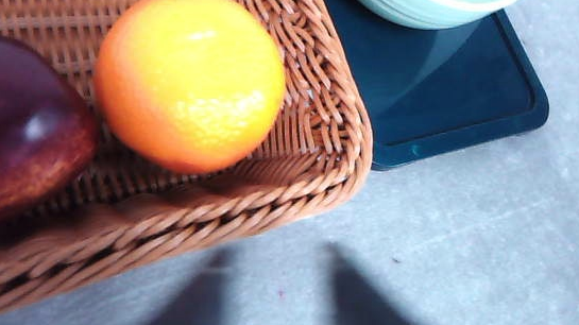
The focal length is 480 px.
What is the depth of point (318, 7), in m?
0.221
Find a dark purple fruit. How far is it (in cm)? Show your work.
Pixel: (13, 133)
Endpoints: (14, 40), (14, 215)
Size in pixels = 215 − 40 = 175 px
Actual size ≈ 5.8 cm
Distance = focal length × actual size / size in pixels = 480 × 5.8 / 175 = 15.9 cm
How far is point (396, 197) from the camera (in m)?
0.275
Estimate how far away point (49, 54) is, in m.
0.222
